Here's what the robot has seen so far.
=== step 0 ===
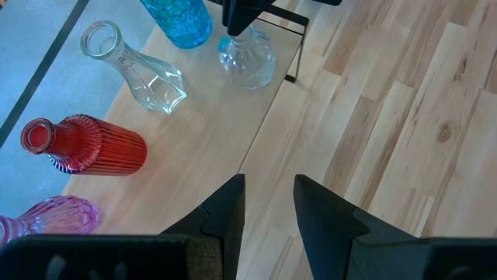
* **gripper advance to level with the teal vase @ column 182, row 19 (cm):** 22.1
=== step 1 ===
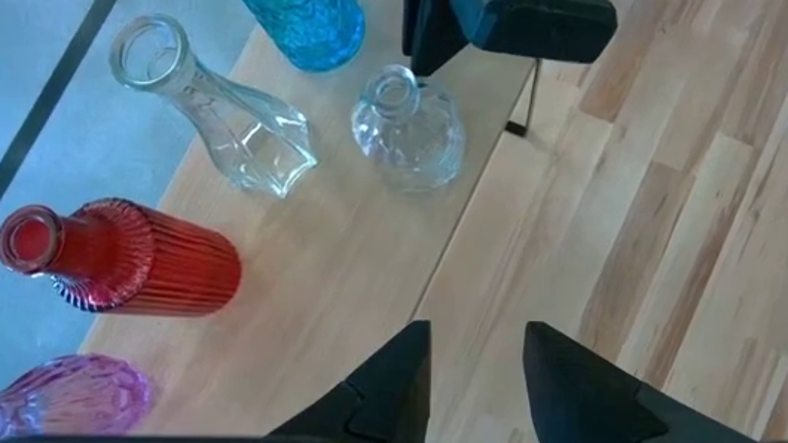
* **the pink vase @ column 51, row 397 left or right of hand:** left
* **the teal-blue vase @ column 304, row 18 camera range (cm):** 28.5
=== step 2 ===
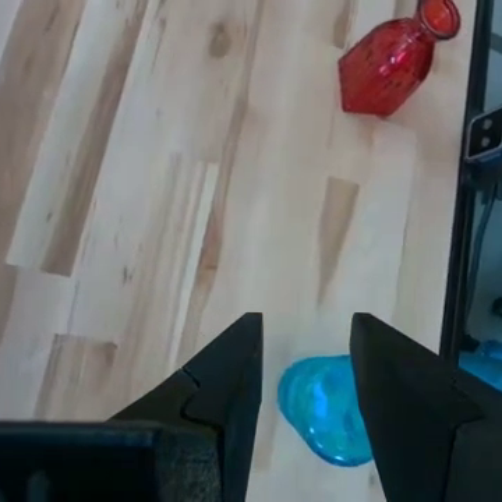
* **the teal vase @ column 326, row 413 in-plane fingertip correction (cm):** right by 2.3; down by 13.0
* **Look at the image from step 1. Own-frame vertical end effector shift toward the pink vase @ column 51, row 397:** down
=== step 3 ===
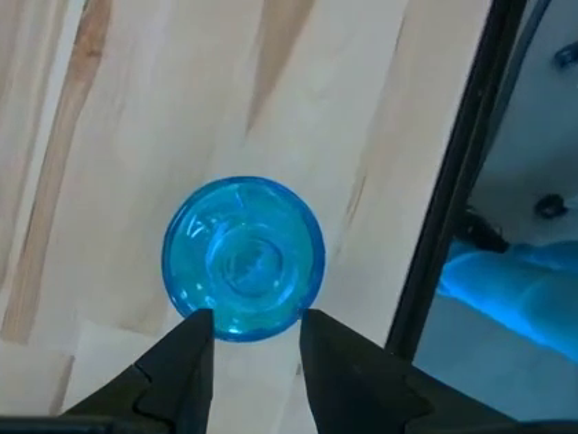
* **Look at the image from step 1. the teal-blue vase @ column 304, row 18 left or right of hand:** left
